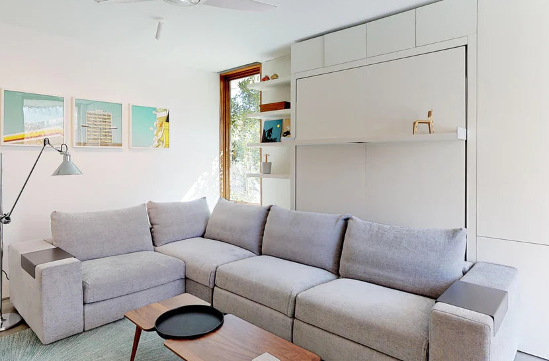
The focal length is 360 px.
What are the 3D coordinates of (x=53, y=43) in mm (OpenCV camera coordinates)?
(-2183, -1353, 3538)

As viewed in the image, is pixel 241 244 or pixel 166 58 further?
pixel 166 58

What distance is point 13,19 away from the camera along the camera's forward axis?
3.16 m

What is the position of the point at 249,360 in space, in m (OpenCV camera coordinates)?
(-0.12, 0.88, 1.73)

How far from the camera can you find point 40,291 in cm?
243

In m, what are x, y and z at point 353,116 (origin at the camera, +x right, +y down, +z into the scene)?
(0.72, -0.58, 3.28)

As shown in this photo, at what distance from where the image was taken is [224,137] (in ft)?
16.7

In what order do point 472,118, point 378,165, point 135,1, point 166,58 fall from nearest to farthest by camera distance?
1. point 135,1
2. point 472,118
3. point 378,165
4. point 166,58

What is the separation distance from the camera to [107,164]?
396cm

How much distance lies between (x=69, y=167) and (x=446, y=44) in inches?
120

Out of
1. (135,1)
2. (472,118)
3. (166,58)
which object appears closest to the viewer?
(135,1)

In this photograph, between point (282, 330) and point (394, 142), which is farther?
point (394, 142)

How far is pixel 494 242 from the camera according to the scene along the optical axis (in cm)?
253

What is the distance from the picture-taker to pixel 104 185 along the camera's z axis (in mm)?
3934

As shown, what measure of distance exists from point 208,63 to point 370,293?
3.43m

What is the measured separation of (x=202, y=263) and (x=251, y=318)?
70 centimetres

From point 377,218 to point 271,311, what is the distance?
1.24 meters

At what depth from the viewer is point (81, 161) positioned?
12.3ft

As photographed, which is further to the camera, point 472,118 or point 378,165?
point 378,165

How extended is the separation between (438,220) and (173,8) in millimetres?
2712

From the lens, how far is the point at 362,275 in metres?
2.60

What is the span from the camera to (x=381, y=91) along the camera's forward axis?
3.07 m

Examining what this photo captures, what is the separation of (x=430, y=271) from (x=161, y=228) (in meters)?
2.59
